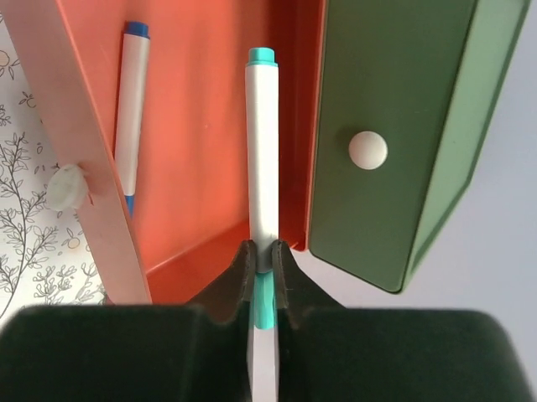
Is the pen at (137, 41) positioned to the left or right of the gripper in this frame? Left
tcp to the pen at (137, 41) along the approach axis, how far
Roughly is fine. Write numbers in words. Nine centimetres
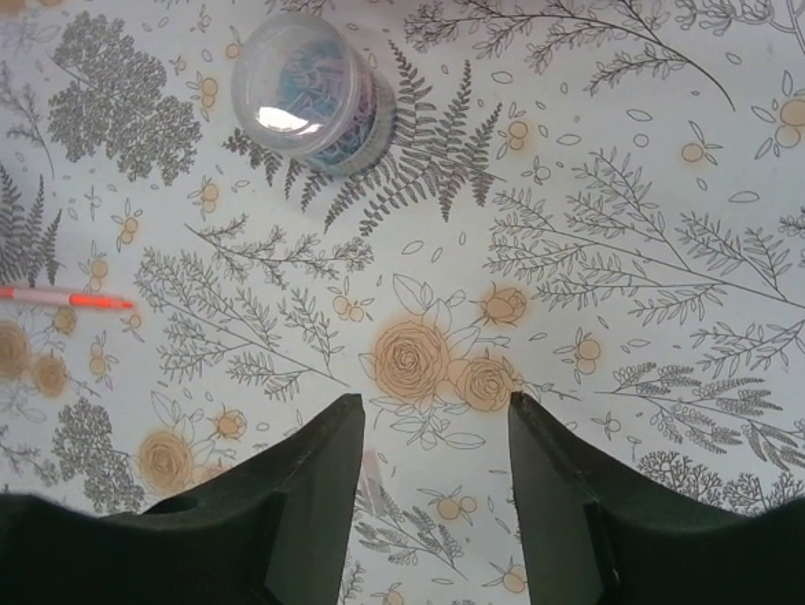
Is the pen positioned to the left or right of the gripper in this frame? Left
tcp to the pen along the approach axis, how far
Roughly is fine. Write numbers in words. Sixteen centimetres
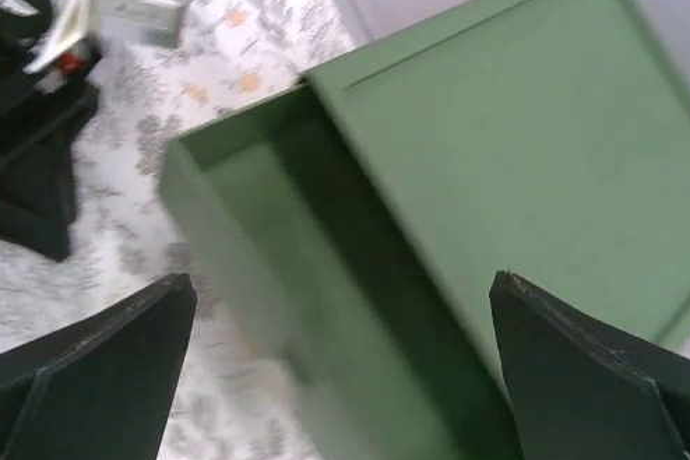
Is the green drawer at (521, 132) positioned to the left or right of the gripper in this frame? Right
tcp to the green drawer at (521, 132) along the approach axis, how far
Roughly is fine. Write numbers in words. Ten centimetres
